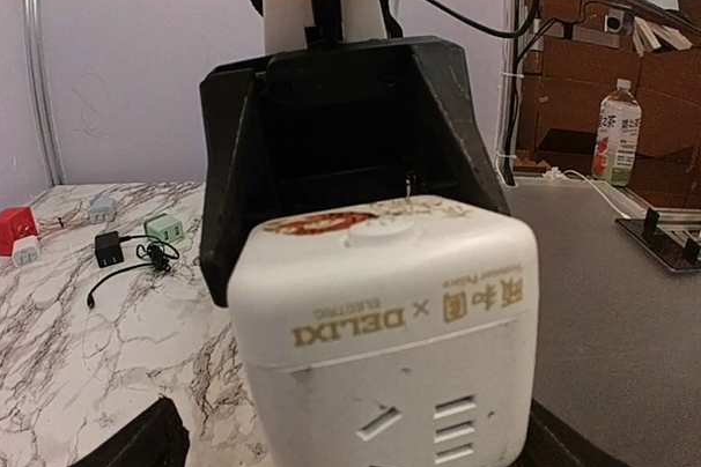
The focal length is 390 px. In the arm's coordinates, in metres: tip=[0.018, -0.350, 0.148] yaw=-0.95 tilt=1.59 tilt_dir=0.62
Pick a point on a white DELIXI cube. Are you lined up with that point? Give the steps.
White DELIXI cube: at (383, 316)
Where the gripper would land if lowered vertically: (341, 422)
Gap right in the picture ≈ 0.006 m
Gap up in the picture ≈ -0.017 m (as if seen from straight overhead; perspective puts the point's pixel above the landing spot)
Picture right, in the arm's axes = (cos(yaw), sin(yaw)) = (cos(-0.95), sin(-0.95)) = (0.582, -0.813)
Picture up, in the arm's axes = (-sin(yaw), cos(yaw)) = (0.813, 0.582)
Move = gap right · picture right + gap up · picture up = 0.006 · (0.582, -0.813) + (-0.017) · (0.813, 0.582) = (-0.010, -0.015) m
Target = tip + move = (0.018, -0.350) + (-0.010, -0.015) = (0.008, -0.365) m
Distance to move = √((-0.010)² + (-0.015)²) = 0.018 m
Lined up (within 0.02 m)? 0.018 < 0.02, so yes
